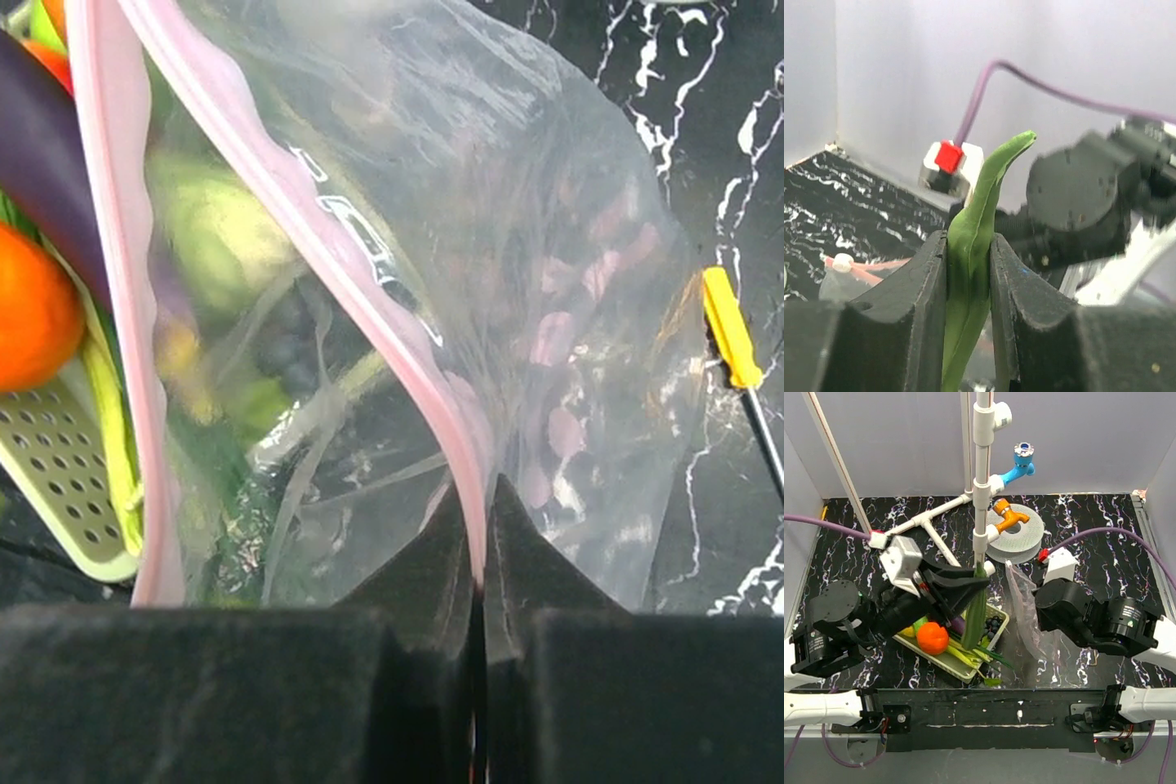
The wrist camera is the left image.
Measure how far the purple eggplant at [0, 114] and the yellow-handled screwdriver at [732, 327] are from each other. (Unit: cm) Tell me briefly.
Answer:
35.6 cm or so.
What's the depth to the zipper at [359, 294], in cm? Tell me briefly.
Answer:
7.2 cm from the camera.
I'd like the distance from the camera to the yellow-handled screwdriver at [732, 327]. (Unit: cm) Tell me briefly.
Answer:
Close to 36.6 cm.
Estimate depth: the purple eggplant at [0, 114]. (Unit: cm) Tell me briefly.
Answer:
Close to 31.0 cm.
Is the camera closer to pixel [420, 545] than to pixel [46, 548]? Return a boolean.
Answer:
True
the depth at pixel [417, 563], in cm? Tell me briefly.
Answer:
The camera is 9.7 cm from pixel [417, 563].
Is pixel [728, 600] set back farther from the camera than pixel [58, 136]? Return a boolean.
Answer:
True
